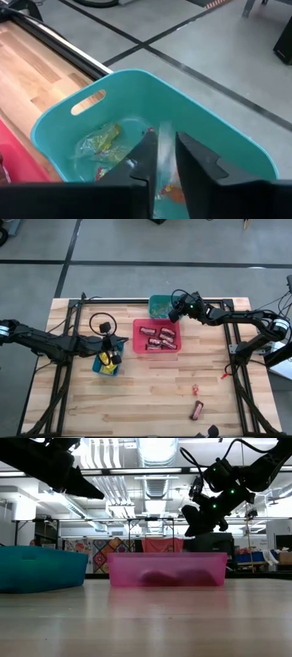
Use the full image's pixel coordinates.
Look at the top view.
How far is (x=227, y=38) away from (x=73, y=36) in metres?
1.672

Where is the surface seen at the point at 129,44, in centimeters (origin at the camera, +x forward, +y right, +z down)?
(202.7, -16.4, -66.2)

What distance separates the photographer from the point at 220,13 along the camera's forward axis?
2.575 m

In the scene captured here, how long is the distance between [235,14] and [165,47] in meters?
1.291

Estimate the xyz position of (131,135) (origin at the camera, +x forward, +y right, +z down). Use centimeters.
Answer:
(26.8, -2.0, 3.5)

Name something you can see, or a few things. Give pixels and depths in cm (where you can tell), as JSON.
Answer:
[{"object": "clear-wrapped sweet", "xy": [165, 140]}, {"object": "teal bin", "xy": [213, 131], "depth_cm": 20.7}]

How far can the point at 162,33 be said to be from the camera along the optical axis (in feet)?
7.183

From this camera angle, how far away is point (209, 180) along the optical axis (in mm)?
64

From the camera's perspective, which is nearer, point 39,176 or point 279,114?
point 39,176

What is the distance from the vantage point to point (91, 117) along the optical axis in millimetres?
249

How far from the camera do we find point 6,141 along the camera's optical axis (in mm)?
263

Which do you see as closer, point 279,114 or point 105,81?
point 105,81

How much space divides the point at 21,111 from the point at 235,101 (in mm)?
1533

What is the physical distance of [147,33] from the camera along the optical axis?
2.172 metres

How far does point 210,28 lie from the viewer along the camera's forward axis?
90.97 inches

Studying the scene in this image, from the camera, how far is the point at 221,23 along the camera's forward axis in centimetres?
238.5

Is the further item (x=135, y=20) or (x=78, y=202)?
(x=135, y=20)

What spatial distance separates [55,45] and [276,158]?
1.382 m
